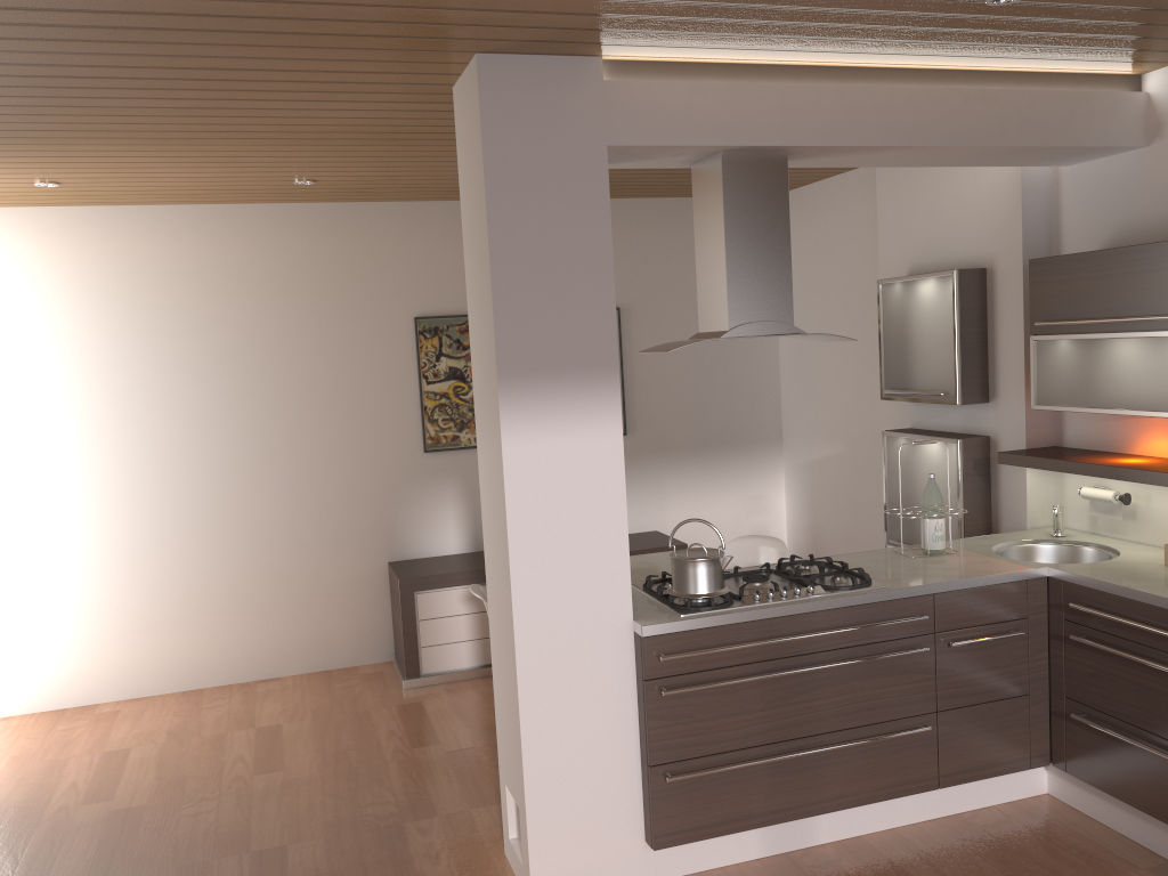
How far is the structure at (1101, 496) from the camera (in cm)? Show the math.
Opposite edges: (1078, 491), (1131, 499)
Actual span ≈ 21.8 cm
Apparent span = sqrt((1131 - 1078)^2 + (499 - 491)^2) = 54 px
Focal length ≈ 1010 px
Distance from the camera = focal length * actual span / apparent span = 1010 * 21.8 / 54 = 407.7 cm
